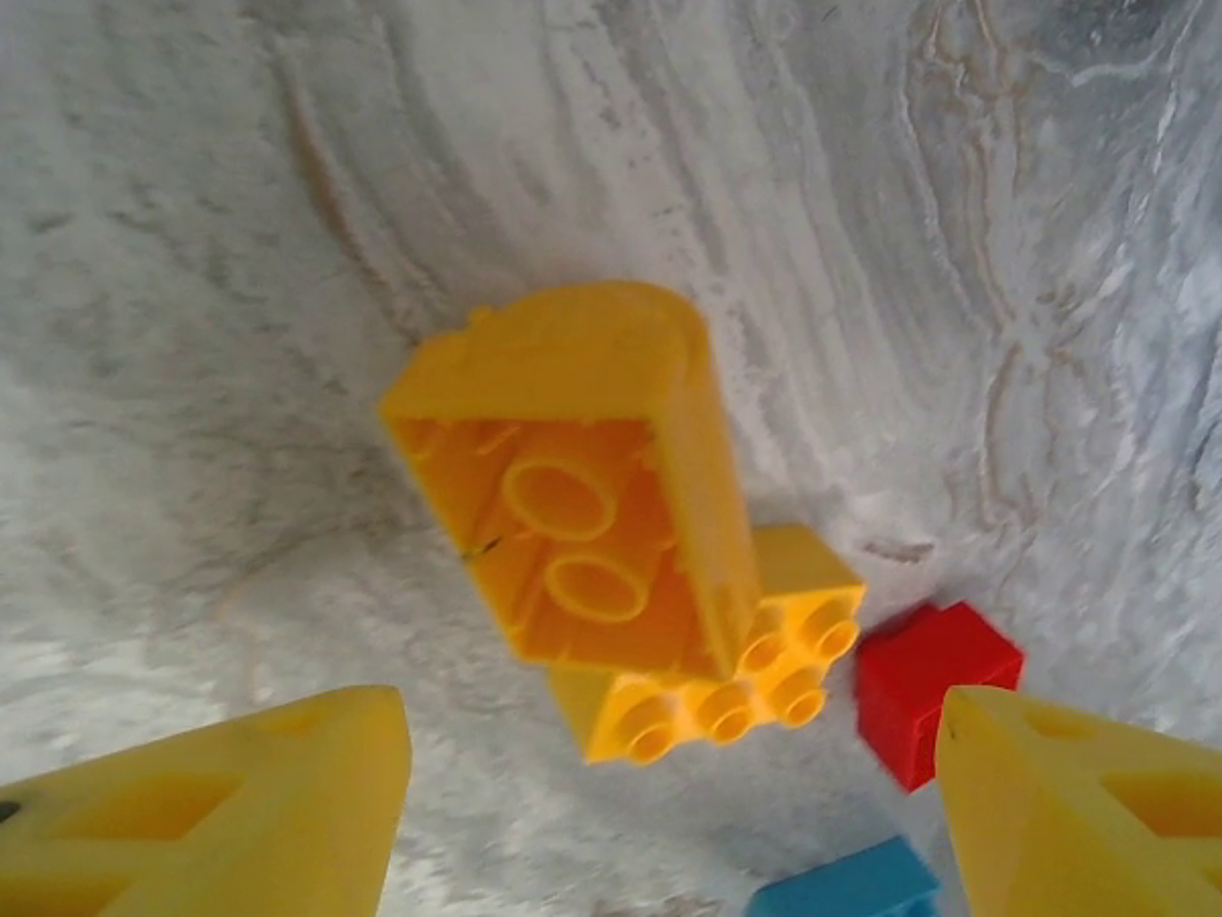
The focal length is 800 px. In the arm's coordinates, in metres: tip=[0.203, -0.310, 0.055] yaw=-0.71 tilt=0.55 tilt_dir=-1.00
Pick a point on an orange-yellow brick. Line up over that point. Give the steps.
Orange-yellow brick: pixel (558, 428)
Where the gripper would land: (611, 640)
Error right in the image ≈ -0.004 m
Error up in the image ≈ 0.035 m
Image right, in the arm's axes = (cos(yaw), sin(yaw)) = (cos(-0.71), sin(-0.71)) = (0.758, -0.652)
Image up, in the arm's axes = (-sin(yaw), cos(yaw)) = (0.652, 0.758)
Move = error right × image right + error up × image up = -0.004 × (0.758, -0.652) + 0.035 × (0.652, 0.758) = (0.020, 0.029) m
New position = tip + move = (0.203, -0.310) + (0.020, 0.029) = (0.223, -0.281) m
Distance to move = √(0.020² + 0.029²) = 0.035 m
Already lined up (within 0.02 m)? 0.035 ≥ 0.02, so no
